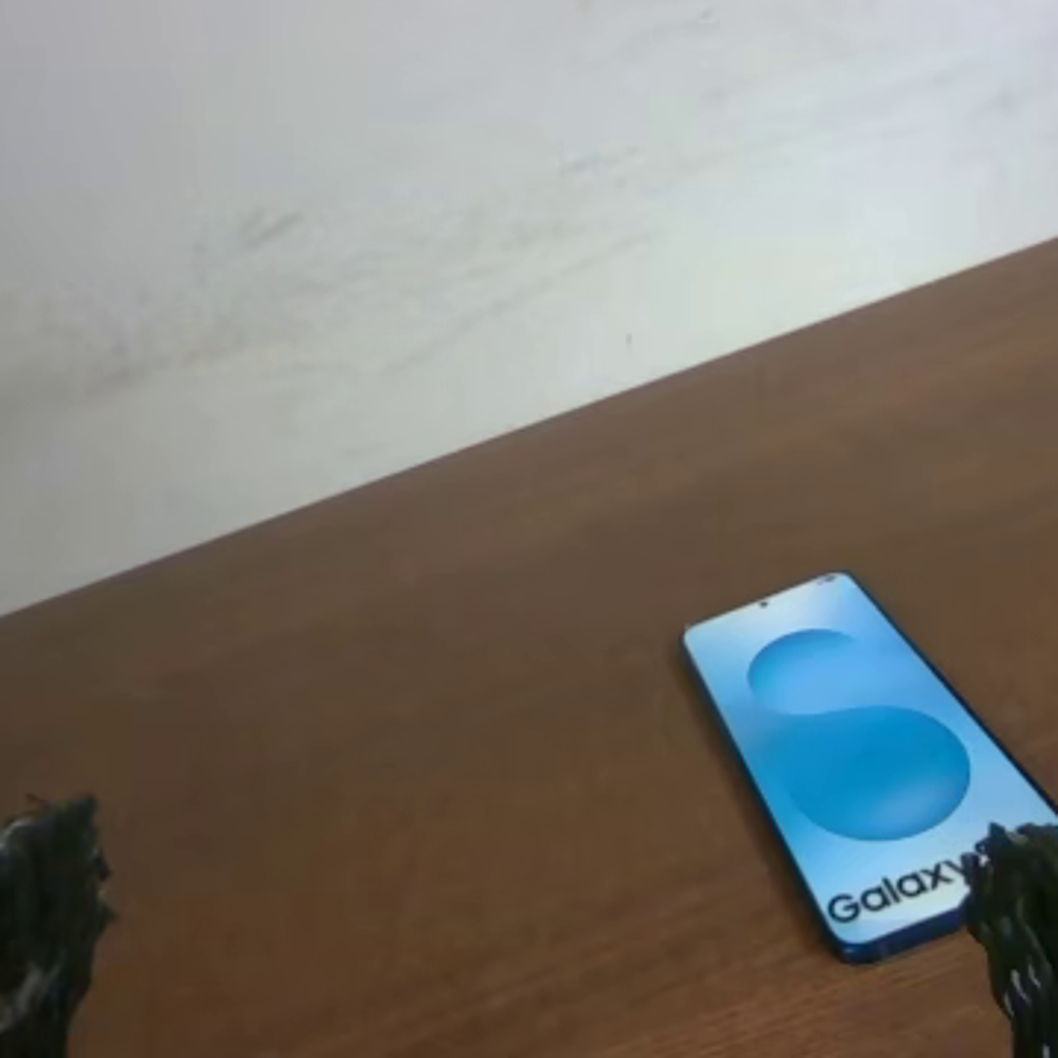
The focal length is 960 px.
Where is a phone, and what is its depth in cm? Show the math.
Location: (886, 777)
Edges: (765, 806), (966, 708)
Apparent size = √((966 − 765)² + (806 − 708)²) = 224 px
Physical size ≈ 7.4 cm
Distance = focal length × physical size / apparent size = 960 × 7.4 / 224 = 31.7 cm
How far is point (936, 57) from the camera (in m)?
0.565
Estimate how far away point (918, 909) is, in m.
0.258
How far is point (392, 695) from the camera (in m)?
0.428
